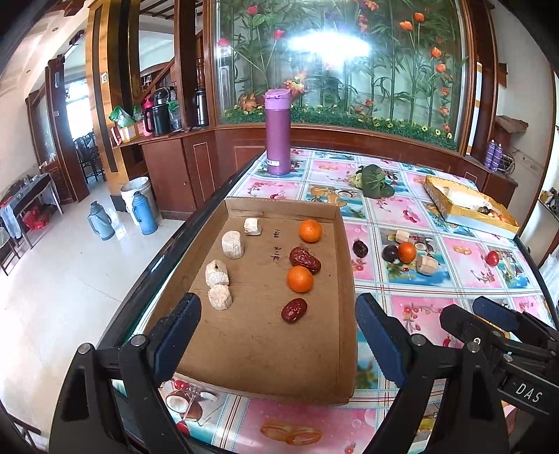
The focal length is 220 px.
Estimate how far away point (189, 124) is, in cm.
138.0
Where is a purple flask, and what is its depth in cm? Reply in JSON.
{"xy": [276, 100], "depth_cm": 43.0}
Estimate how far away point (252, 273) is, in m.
0.29
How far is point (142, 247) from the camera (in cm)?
146.4
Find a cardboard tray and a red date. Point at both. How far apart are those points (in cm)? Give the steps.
Cardboard tray: pixel (243, 350), depth ≈ 20.1 cm
Red date: pixel (296, 308), depth ≈ 22.2 cm
Difference in the image plane ≈ 7.0 cm
Depth difference = 22.2 - 20.1 = 2.1 cm
Distance = √(difference in the image plane² + depth difference²) = √(7.0² + 2.1²) = 7.3 cm
